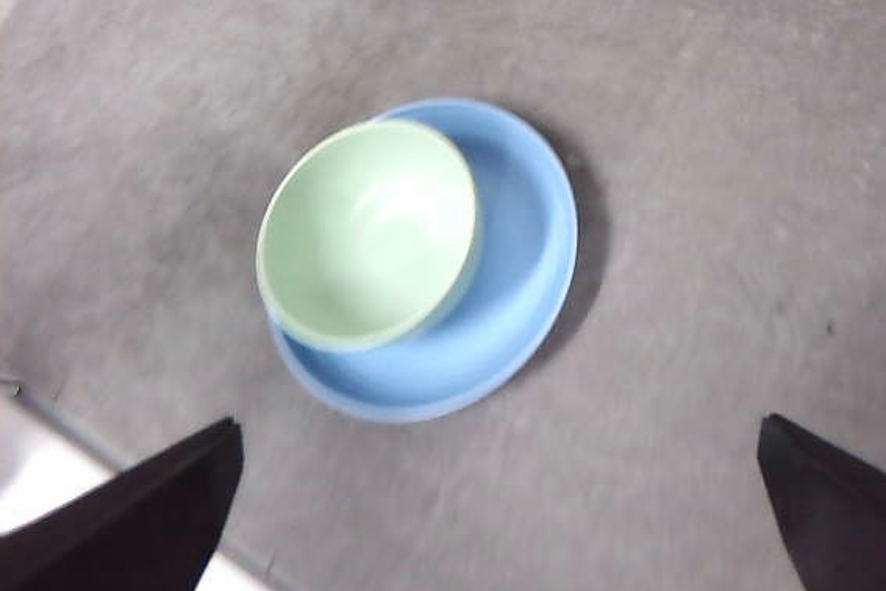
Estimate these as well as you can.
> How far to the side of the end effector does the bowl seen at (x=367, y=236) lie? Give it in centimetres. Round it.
8 centimetres left
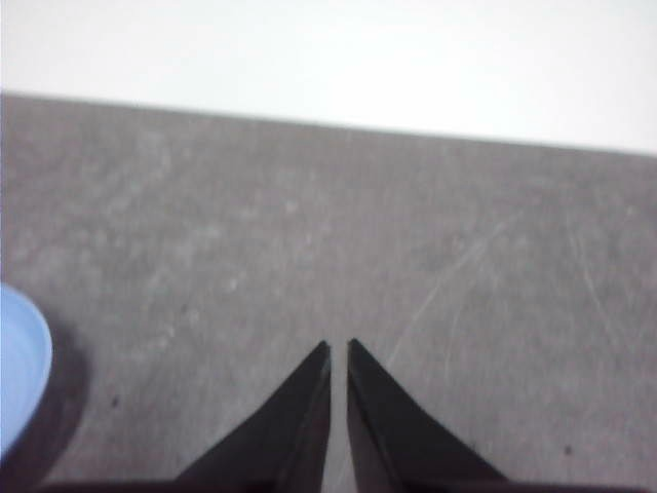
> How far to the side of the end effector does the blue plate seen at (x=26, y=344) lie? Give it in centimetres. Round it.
18 centimetres left
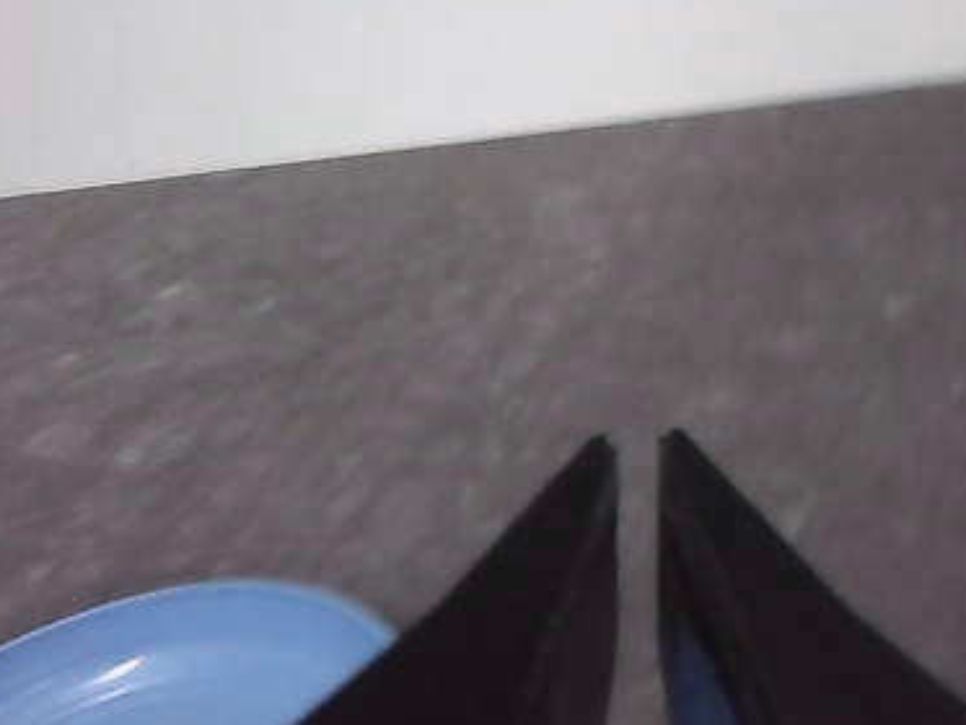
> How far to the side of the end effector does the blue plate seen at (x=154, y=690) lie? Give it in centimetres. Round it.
14 centimetres left
